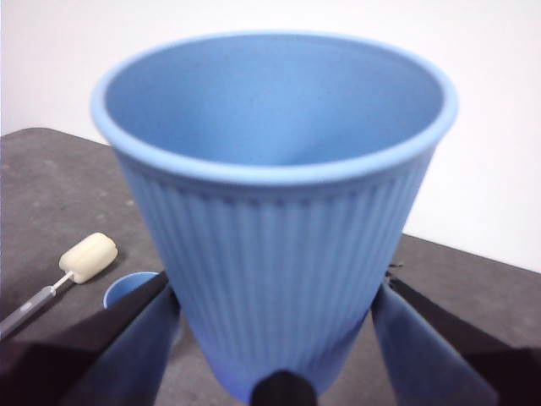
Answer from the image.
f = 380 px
I need to know: is the brush @ 85,258 over 28 centimeters from the camera?
A. Yes
B. No
A

Give the 3D distance separating the brush @ 85,258 and the point at 516,313.
A. 313.6 centimeters
B. 73.6 centimeters
C. 151.9 centimeters
B

which of the point at 196,217 and the point at 246,370 does the camera see from farther away
A. the point at 196,217
B. the point at 246,370
B

Estimate the true distance between the point at 97,199 and the point at 47,52.
A. 79.8 centimeters
B. 40.4 centimeters
B

